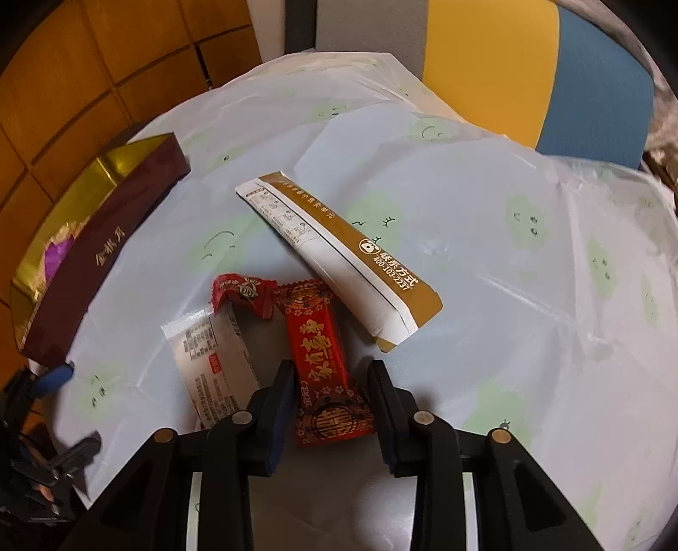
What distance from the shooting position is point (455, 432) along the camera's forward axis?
0.216ft

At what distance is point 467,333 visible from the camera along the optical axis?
0.131 m

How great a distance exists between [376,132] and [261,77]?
43.7 cm

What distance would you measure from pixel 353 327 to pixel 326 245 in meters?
0.046

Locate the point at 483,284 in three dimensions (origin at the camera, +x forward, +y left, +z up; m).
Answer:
(0.146, -0.089, -0.004)

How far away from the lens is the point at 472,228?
0.170m

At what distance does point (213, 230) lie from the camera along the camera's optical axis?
0.607 feet

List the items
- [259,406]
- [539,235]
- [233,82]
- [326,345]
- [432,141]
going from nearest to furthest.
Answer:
[259,406] < [326,345] < [539,235] < [432,141] < [233,82]

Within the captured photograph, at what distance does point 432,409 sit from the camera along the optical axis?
0.366ft

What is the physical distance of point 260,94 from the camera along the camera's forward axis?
36.2 centimetres

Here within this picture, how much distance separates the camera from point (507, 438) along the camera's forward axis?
0.195 feet

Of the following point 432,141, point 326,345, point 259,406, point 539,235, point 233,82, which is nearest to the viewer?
point 259,406

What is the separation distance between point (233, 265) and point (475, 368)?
6.28 inches

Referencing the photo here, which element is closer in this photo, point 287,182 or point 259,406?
point 259,406

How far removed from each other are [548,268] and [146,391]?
28.7cm

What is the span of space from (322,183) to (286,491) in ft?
0.677

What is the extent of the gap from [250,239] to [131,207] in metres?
0.144

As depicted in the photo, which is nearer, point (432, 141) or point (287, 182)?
point (287, 182)

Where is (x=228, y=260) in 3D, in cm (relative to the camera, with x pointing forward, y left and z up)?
(16.9, 7.5, 1.1)

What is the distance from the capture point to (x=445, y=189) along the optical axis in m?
0.189

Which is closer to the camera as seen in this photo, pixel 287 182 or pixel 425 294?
pixel 425 294

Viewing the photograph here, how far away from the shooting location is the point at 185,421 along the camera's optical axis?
4.44 inches

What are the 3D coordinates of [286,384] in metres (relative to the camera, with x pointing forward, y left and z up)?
(0.094, 0.020, -0.042)
